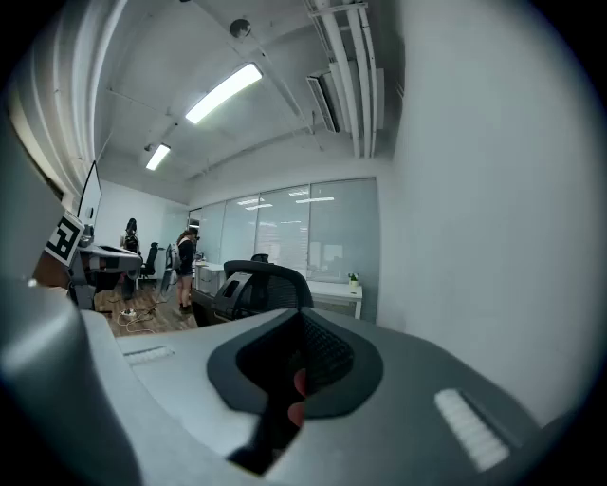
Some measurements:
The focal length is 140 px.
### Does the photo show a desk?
yes

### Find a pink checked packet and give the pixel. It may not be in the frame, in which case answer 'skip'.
skip

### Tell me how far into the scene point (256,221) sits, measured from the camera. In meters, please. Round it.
2.7 metres

